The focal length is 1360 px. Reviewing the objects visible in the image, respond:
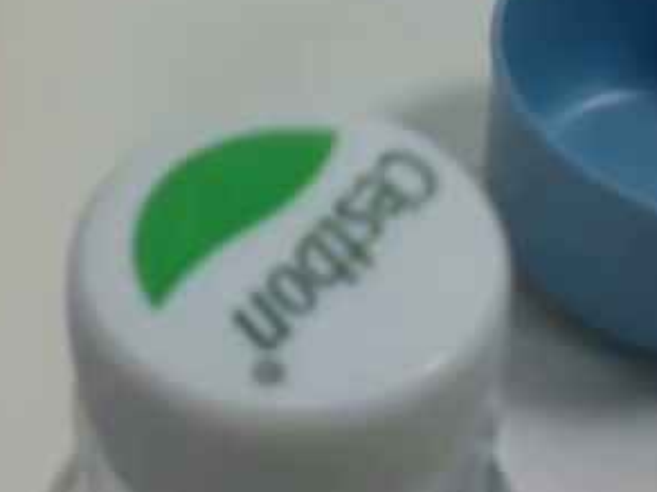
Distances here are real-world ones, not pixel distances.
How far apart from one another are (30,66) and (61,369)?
104mm

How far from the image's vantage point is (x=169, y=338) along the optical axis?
86 mm

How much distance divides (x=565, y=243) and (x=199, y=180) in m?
0.196

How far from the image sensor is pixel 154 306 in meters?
0.088

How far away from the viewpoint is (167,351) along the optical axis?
86 millimetres

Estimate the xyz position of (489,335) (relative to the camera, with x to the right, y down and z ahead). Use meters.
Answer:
(0.011, 0.006, 0.090)

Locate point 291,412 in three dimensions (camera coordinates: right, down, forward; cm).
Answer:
(-0.2, 1.0, 8.3)

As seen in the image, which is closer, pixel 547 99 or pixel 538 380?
pixel 538 380

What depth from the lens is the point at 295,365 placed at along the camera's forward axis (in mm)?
85

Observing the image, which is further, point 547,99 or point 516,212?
point 547,99

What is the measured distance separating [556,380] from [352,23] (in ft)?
0.428

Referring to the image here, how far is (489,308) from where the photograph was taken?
0.090 meters

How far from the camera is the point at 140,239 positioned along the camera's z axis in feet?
0.302

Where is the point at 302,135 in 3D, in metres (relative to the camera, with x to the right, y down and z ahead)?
(-0.002, -0.008, 0.100)

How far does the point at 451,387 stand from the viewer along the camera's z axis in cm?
8.7

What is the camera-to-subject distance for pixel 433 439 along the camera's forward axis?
0.088 m

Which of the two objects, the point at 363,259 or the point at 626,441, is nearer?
the point at 363,259

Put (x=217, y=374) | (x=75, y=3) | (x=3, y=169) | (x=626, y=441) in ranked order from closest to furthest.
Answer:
(x=217, y=374) < (x=626, y=441) < (x=3, y=169) < (x=75, y=3)

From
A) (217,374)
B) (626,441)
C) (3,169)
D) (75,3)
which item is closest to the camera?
(217,374)

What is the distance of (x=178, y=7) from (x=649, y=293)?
170 mm

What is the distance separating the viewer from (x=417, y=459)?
0.089 metres

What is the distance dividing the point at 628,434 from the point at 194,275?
215mm

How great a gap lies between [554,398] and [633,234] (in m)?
0.046
